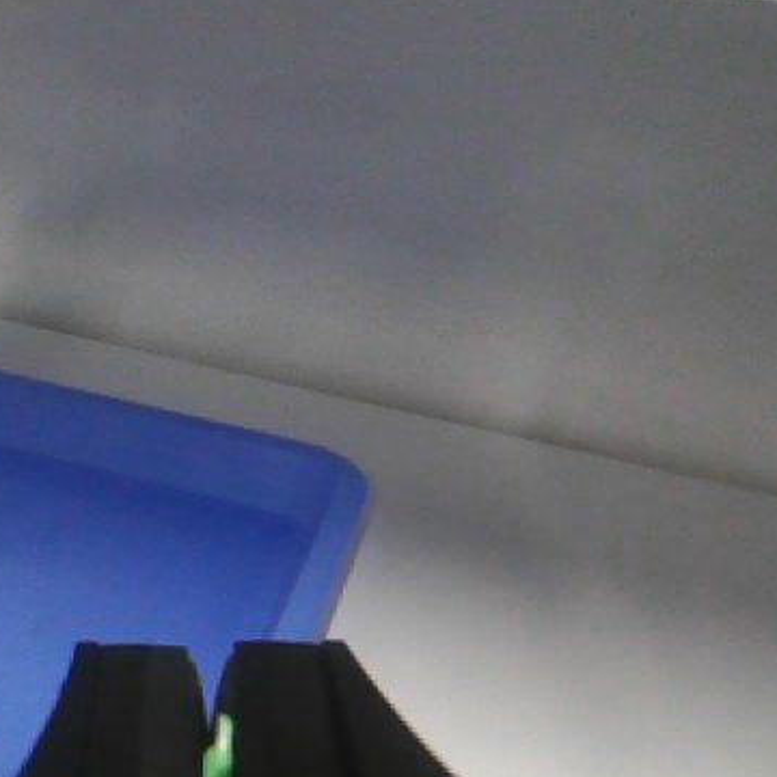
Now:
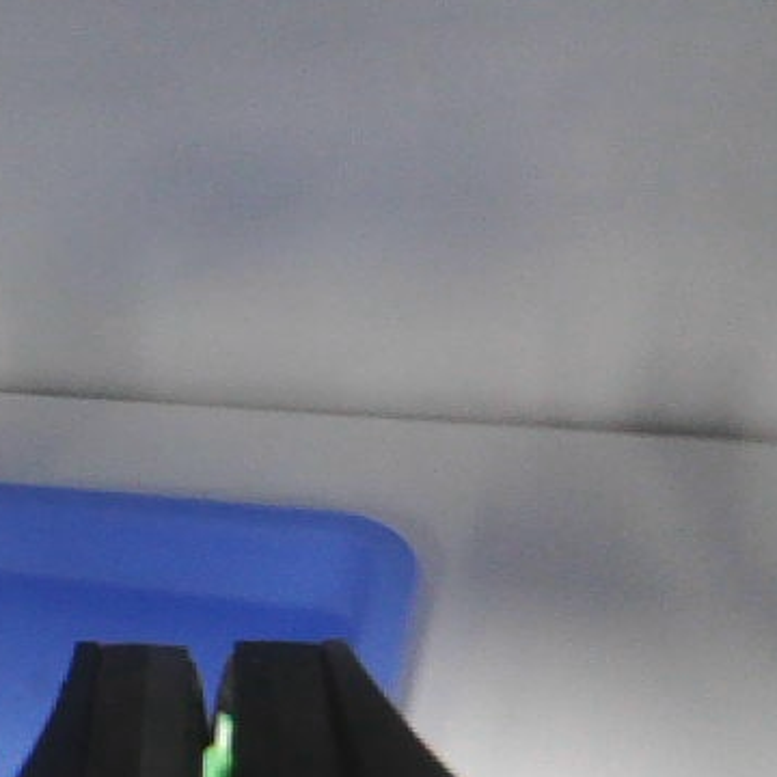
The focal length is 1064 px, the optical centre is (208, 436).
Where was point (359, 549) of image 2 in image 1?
[324, 468]
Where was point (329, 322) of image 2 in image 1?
[308, 306]
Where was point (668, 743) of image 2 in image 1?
[532, 632]
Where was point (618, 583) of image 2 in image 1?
[508, 531]
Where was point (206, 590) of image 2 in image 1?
[193, 486]
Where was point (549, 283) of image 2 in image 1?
[488, 305]
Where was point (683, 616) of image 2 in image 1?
[553, 558]
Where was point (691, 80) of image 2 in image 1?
[622, 167]
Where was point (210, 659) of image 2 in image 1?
[196, 531]
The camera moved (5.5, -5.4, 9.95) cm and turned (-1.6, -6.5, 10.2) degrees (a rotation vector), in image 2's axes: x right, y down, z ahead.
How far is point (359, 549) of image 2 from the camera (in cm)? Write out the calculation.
Same point in image 1: (324, 468)
Lens distortion: small
Without the rotation = (324, 468) rotated by (1.6, 6.5, -10.2) degrees = (449, 406)
Parallax in y = 406 - 549 = -143 px
Pixels from centre = 406 - 436 = -30 px
Depth = (focal length * move down - pixels from centre * move ahead) / parallax = (1064 * (-5.4) - (-30) * 9.95) / (-143) = (-5745.6 - (-298.5)) / (-143) = -5447.1 / (-143) = 38.1 cm
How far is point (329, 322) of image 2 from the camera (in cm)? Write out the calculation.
Same point in image 1: (308, 306)
Lens distortion: small
Without the rotation = (308, 306) rotated by (1.6, 6.5, -10.2) degrees = (404, 247)
Parallax in x = 404 - 329 = 75 px
Pixels from centre = 404 - 208 = 196 px
Depth = (focal length * move right - pixels from centre * move ahead) / parallax = (1064 * 5.5 - 196 * 9.95) / 75 = (5852 - 1950.2) / 75 = 3901.8 / 75 = 52.0 cm
